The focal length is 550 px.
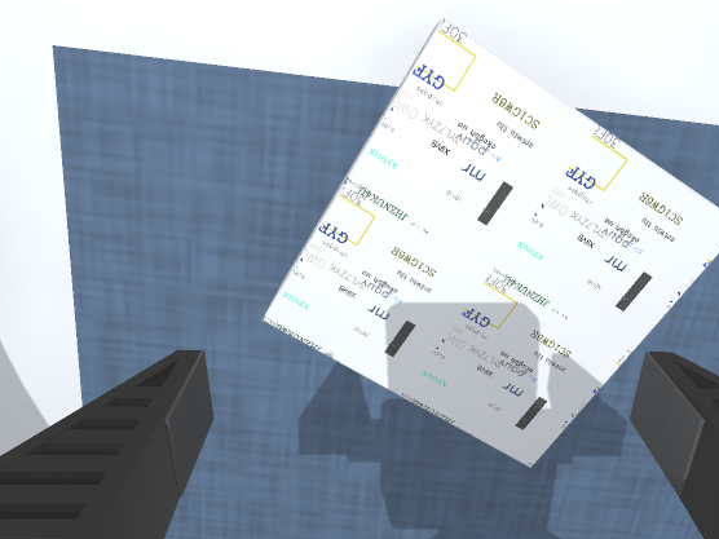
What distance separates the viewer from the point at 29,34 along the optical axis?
0.800 ft

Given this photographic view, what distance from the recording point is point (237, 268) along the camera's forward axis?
0.273 meters

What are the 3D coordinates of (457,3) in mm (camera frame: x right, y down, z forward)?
(41, -111, 228)

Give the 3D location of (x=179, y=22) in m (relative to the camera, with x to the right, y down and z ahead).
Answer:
(-0.076, -0.105, 0.238)

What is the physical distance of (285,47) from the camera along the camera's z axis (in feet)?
0.782

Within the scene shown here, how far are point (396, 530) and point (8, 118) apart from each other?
0.958ft

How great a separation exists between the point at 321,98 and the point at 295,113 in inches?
0.52

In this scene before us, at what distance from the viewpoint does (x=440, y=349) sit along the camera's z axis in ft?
0.741

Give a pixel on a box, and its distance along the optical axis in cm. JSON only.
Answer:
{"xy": [494, 251], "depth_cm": 21.0}

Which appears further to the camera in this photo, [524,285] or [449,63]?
[524,285]

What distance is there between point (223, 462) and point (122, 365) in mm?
77

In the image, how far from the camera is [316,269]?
218mm

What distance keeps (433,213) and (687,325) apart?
0.510 feet

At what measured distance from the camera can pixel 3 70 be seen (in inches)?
9.83

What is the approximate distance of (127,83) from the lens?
247 millimetres

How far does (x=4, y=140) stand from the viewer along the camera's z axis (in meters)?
0.260
